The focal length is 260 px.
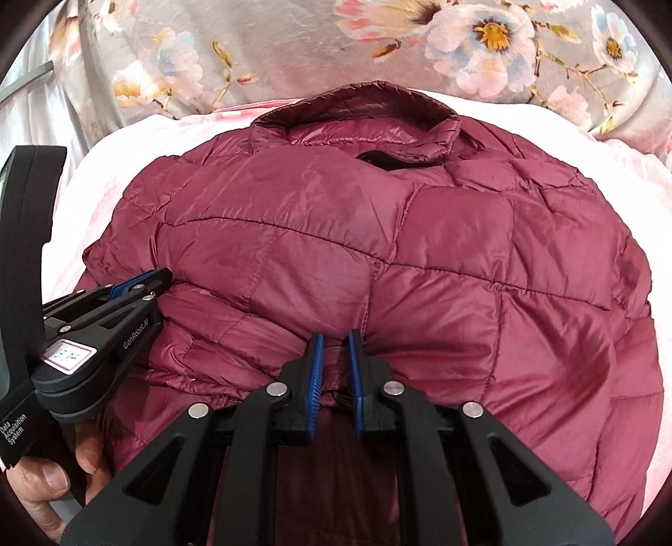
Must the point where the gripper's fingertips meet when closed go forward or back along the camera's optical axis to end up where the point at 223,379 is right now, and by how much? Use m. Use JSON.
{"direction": "back", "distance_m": 0.027}

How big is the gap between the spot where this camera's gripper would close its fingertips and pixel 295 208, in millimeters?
76

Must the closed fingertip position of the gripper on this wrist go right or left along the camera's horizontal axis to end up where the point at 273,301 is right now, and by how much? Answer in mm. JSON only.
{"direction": "left", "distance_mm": 31}

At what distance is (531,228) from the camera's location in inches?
4.62

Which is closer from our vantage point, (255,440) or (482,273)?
(255,440)

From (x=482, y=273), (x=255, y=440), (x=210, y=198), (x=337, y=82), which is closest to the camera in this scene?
(x=255, y=440)

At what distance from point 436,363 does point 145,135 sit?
600mm

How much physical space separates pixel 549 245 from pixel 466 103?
0.356m

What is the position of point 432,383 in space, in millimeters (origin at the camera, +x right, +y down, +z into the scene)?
(39, 45, 93)

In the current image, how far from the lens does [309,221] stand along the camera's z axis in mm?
134

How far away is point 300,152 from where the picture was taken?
6.34 inches

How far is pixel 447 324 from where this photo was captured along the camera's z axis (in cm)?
10.3

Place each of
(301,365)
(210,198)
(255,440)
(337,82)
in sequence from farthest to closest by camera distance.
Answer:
(337,82) > (210,198) > (301,365) > (255,440)

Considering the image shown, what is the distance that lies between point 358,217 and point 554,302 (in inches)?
4.48

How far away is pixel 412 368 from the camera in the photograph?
10.1 centimetres

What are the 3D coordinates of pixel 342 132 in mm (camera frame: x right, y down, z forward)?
(8, -166, 273)

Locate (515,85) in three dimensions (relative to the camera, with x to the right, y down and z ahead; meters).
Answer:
(0.333, -0.347, 0.292)

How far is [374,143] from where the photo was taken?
0.250 meters

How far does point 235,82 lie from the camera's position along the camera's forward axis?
0.372 metres

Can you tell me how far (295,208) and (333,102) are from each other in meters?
0.216

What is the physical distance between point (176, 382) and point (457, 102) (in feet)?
1.600

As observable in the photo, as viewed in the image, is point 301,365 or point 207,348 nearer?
point 301,365

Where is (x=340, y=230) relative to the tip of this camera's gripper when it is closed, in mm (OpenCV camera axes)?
(1, -58, 2)

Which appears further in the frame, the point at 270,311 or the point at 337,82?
the point at 337,82

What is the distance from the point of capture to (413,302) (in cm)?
11.4

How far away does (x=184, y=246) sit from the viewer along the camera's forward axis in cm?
16.1

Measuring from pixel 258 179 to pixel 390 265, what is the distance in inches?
4.04
